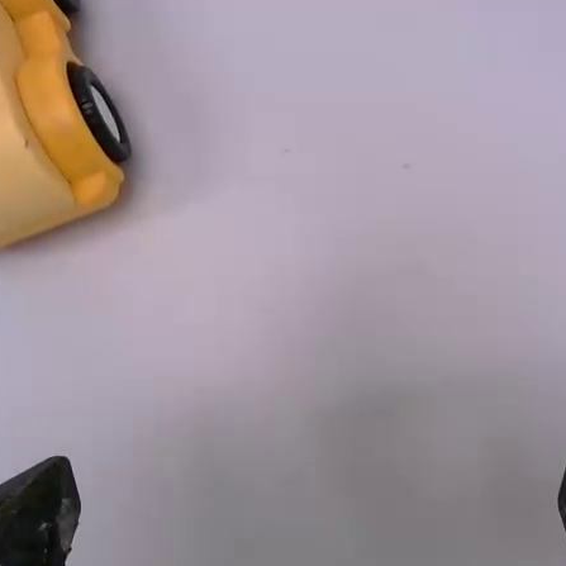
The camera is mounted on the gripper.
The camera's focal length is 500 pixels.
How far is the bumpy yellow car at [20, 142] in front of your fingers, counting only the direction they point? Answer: about 4.9 centimetres
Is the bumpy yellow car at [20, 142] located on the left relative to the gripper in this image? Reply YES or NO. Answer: YES
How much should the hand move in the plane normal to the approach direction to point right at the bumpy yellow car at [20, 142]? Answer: 7.0 centimetres to the left, then 5.6 centimetres up
